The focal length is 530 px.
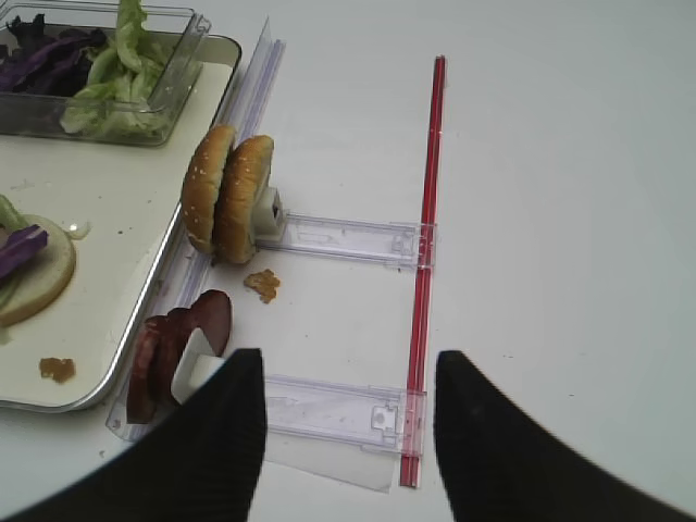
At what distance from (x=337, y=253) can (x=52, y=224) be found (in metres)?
0.21

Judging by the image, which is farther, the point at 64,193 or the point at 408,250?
the point at 64,193

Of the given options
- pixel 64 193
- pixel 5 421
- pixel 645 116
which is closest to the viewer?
pixel 5 421

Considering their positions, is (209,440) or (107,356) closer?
(209,440)

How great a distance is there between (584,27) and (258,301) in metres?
0.44

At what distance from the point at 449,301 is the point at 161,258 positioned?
0.21 meters

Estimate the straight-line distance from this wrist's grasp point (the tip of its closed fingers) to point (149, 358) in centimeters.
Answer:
20.5

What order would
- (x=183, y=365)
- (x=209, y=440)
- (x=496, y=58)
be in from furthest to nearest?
(x=496, y=58) > (x=183, y=365) > (x=209, y=440)

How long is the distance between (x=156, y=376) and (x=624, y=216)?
352mm

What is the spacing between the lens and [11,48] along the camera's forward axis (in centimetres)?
50.1

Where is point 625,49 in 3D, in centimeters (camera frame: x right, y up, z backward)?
(27.1, 19.3, -52.9)

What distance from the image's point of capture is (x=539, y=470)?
7.4cm

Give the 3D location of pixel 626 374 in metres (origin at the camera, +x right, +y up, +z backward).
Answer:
(0.176, -0.083, -0.342)

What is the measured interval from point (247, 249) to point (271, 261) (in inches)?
1.27

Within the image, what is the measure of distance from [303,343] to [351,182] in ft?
0.48

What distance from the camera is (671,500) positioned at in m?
0.30

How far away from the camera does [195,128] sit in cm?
47.0

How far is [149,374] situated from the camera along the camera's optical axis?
0.29 metres

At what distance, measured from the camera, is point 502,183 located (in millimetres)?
433

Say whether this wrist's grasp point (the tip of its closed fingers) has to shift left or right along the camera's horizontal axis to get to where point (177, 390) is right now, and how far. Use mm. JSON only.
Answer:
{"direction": "left", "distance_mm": 92}

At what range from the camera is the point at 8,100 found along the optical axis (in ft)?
1.44

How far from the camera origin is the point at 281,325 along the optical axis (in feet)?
1.19

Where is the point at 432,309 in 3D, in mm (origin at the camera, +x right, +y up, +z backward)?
(57, -45, -369)

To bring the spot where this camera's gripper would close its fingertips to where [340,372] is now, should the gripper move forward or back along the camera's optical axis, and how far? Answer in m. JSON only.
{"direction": "forward", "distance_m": 0.224}

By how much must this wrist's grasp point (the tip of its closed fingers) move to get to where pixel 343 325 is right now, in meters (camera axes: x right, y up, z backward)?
(-0.005, -0.022, -0.243)

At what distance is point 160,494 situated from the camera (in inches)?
2.70
